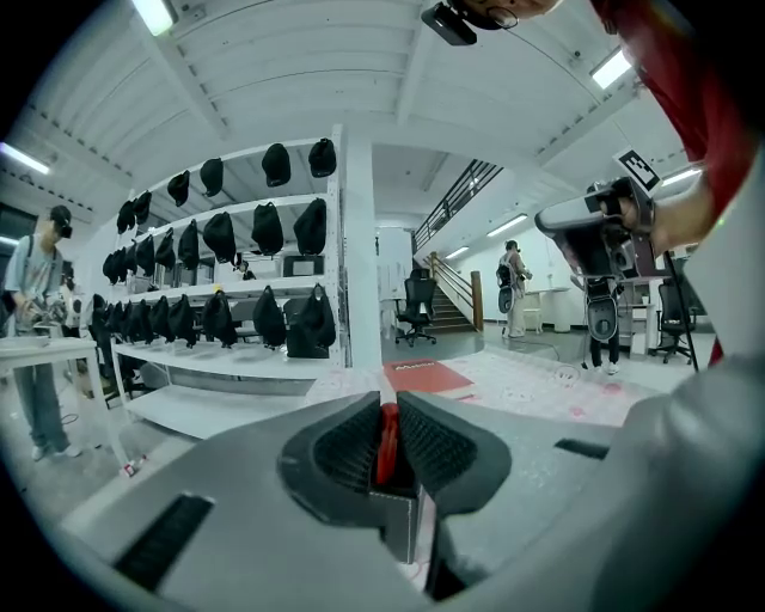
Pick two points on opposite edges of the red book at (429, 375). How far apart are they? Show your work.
Physical span ≈ 20.8 cm
Opposite edges: (386, 375), (463, 375)
Span in pixels = 463 - 386 = 77 px
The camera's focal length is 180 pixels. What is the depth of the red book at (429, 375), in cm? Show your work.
Distance = focal length × physical span / span in pixels = 180 × 20.8 / 77 = 48.6 cm
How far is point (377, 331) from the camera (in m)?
1.322
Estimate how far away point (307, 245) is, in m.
0.751
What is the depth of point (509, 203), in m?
2.945
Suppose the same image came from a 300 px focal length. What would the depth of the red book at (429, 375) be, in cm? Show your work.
Distance = focal length × physical span / span in pixels = 300 × 20.8 / 77 = 81.0 cm
